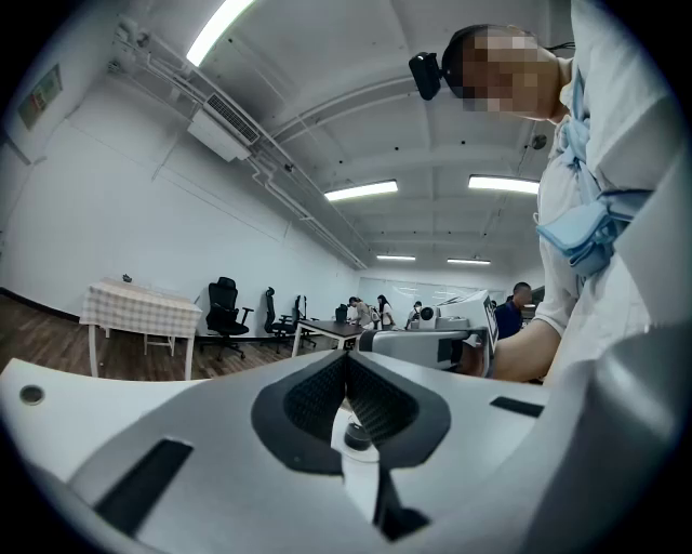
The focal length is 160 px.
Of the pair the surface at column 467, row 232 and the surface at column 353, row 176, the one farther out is the surface at column 467, row 232.
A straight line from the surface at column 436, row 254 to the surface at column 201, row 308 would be 21 feet long.
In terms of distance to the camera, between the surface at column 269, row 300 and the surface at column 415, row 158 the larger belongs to the surface at column 269, row 300.
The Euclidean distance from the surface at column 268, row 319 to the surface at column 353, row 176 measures 10 feet.
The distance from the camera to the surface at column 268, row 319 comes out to 9 feet.
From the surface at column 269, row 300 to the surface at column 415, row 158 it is 12 feet.
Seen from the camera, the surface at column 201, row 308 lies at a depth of 6 feet.
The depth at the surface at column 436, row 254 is 17 feet.
